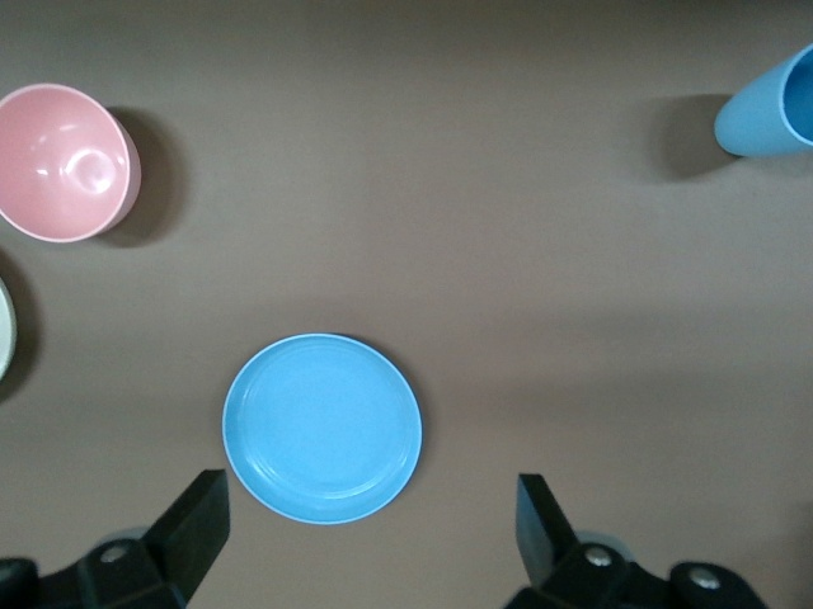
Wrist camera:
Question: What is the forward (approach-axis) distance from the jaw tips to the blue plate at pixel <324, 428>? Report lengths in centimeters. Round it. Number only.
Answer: 34

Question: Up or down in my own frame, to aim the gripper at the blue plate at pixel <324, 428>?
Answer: down

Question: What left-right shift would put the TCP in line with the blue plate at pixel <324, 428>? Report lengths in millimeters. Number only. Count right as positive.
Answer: -74

